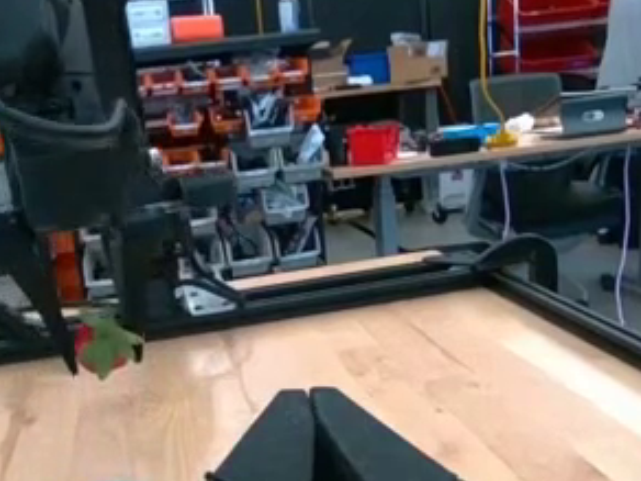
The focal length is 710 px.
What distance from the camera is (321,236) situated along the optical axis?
105.68 inches

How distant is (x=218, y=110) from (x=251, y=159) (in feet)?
0.647

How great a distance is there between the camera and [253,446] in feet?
0.269

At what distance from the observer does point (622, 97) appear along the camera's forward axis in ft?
9.342

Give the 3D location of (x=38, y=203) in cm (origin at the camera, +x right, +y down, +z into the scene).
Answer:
(-13.0, -1.7, 31.7)

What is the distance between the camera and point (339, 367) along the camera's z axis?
0.650 metres

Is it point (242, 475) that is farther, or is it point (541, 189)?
point (541, 189)

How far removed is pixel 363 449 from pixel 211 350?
25.85 inches

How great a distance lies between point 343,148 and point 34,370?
6.944 feet

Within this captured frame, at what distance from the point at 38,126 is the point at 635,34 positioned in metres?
3.321

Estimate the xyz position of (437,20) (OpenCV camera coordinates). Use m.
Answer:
(0.753, -1.441, 4.954)

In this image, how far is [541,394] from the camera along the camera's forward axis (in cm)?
57.0

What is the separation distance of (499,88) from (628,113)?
20.68 inches

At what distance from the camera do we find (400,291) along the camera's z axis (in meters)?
0.839

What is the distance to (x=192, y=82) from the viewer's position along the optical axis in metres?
2.395

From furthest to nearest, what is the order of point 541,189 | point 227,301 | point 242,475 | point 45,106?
1. point 541,189
2. point 227,301
3. point 45,106
4. point 242,475

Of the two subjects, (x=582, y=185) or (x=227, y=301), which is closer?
(x=227, y=301)

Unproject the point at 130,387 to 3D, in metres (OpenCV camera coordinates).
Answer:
(-0.177, 0.137, 0.638)

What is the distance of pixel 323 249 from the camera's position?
273.1 centimetres

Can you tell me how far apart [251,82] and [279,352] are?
73.08 inches

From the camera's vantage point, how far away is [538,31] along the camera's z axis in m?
4.987

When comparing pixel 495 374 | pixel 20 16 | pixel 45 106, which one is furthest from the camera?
pixel 495 374

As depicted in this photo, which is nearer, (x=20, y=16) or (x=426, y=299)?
(x=20, y=16)
